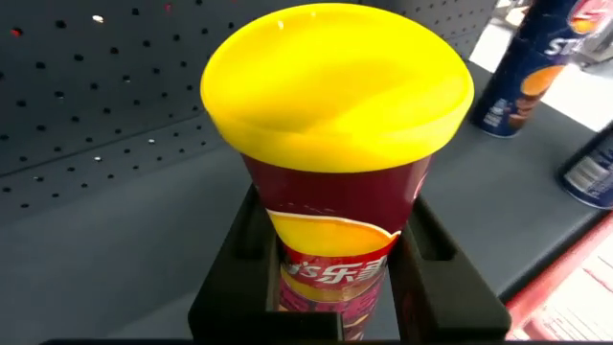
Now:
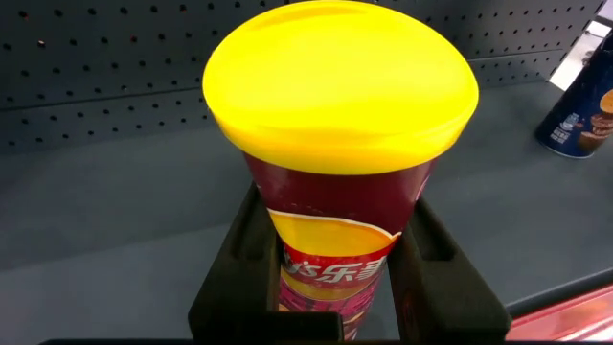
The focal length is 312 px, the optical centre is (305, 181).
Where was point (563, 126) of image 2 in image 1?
[494, 110]
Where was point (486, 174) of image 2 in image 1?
[436, 172]
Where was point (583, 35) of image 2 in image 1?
[493, 15]
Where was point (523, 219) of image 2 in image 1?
[477, 213]
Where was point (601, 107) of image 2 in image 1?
[523, 91]
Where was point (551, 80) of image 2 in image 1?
[470, 58]
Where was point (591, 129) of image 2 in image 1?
[517, 111]
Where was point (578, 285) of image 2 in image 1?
[533, 269]
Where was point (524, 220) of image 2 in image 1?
[478, 214]
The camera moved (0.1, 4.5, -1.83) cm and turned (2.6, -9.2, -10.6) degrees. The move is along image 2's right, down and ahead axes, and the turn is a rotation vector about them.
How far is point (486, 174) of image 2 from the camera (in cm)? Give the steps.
Same point in image 1: (436, 172)
Lens distortion: small
With the camera's turn undone = (436, 172) rotated by (-2.6, 9.2, 10.6) degrees = (498, 217)
Disparity in y = 217 - 174 = 43 px
Pixels from centre = 217 - 181 = 36 px
Depth = (focal length * move down - pixels from centre * move ahead) / disparity = (312 * 4.5 - 36 * (-1.83)) / 43 = (1404 - (-65.88)) / 43 = 1469.88 / 43 = 34.2 cm
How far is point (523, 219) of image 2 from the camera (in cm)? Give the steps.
Same point in image 1: (477, 213)
Lens distortion: small
With the camera's turn undone = (477, 213) rotated by (-2.6, 9.2, 10.6) degrees = (539, 272)
Disparity in y = 272 - 219 = 53 px
Pixels from centre = 272 - 181 = 91 px
Depth = (focal length * move down - pixels from centre * move ahead) / disparity = (312 * 4.5 - 91 * (-1.83)) / 53 = (1404 - (-166.53)) / 53 = 1570.53 / 53 = 29.6 cm
